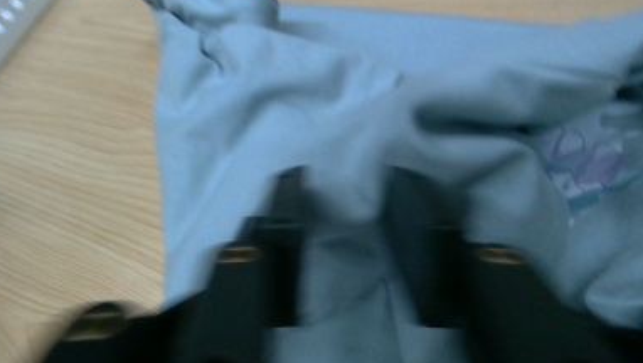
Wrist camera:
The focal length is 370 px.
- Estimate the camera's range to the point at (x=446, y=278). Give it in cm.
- Approximately 7.6 cm.
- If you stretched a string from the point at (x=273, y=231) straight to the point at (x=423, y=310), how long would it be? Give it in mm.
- Just about 36 mm.
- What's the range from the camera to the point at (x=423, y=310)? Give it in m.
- Roughly 0.078 m from the viewpoint.
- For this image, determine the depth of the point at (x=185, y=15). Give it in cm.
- It's 20.6 cm away.
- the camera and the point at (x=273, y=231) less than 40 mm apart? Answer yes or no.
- No
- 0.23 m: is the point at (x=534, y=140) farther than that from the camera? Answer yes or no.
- No
